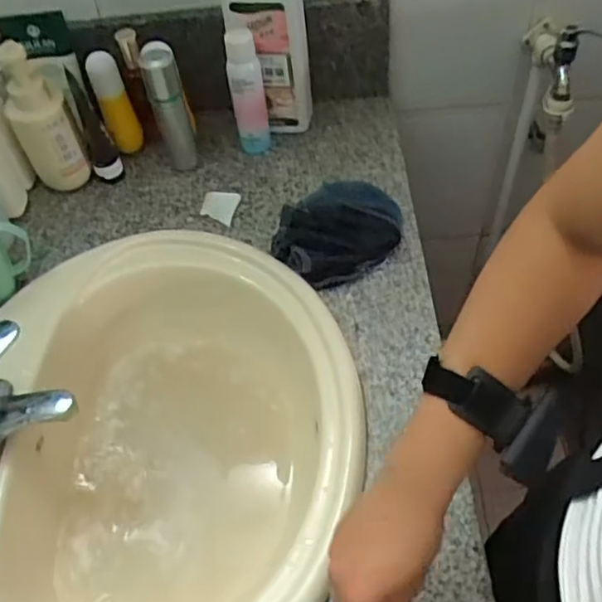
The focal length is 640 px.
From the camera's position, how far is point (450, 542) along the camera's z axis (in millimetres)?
569

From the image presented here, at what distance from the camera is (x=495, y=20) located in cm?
90.8

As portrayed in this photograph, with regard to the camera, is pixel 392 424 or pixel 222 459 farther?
pixel 222 459

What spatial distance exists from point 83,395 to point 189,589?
0.252 meters

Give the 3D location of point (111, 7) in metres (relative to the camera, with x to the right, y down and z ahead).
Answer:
(-0.247, -0.384, 0.835)

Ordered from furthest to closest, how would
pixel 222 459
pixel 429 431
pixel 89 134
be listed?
pixel 89 134 → pixel 222 459 → pixel 429 431

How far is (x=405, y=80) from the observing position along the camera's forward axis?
0.932m

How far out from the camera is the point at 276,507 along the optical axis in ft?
2.271

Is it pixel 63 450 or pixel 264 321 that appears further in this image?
pixel 264 321

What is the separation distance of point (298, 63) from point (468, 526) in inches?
23.35

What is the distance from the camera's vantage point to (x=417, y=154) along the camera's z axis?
111.9cm

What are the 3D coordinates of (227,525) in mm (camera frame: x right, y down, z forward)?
(-78, 237, 677)

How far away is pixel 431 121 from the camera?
3.385 feet

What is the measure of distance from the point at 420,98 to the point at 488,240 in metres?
0.304

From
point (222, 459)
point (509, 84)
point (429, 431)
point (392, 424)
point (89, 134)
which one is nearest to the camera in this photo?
point (429, 431)

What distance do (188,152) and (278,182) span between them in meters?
0.134

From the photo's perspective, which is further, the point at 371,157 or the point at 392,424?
the point at 371,157

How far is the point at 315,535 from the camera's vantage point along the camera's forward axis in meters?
0.577

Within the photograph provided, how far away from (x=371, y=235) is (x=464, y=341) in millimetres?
299

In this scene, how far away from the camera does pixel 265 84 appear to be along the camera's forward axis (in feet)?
2.783

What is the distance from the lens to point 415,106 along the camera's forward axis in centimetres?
98.5

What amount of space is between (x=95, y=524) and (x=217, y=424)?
0.168 m

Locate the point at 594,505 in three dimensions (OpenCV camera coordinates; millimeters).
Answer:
(182, 127, 398)
